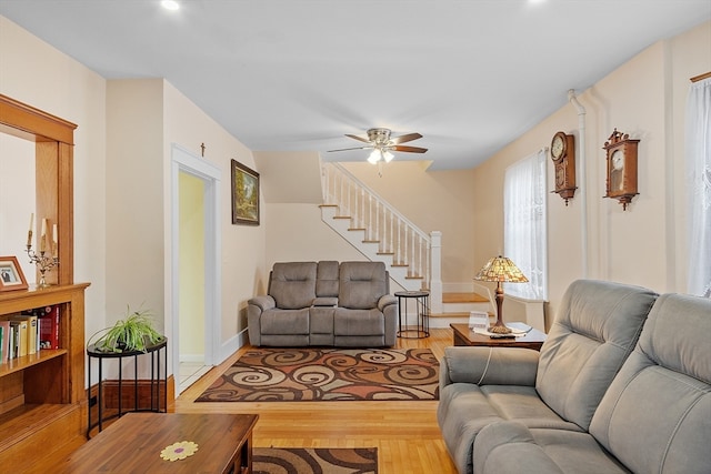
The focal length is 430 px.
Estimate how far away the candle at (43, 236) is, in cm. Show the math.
Opposite edges: (43, 217), (43, 251)
True span: about 21.6 cm
Span in pixels = 251 - 217 = 34 px
Distance = focal length * true span / span in pixels = 430 * 21.6 / 34 = 273.2 cm
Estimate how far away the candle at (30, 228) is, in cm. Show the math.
Opposite edges: (32, 213), (28, 248)
True span: about 21.4 cm
Span in pixels = sqrt((32 - 28)^2 + (248 - 213)^2) = 35 px
Distance = focal length * true span / span in pixels = 430 * 21.4 / 35 = 262.9 cm
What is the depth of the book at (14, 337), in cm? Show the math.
Opposite edges: (14, 321), (14, 358)
True span: about 21.9 cm
Span in pixels = 358 - 321 = 37 px
Distance = focal length * true span / span in pixels = 430 * 21.9 / 37 = 254.5 cm
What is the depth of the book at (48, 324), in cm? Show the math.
Opposite edges: (49, 306), (49, 349)
True span: about 27.5 cm
Span in pixels = 349 - 306 = 43 px
Distance = focal length * true span / span in pixels = 430 * 27.5 / 43 = 275.0 cm
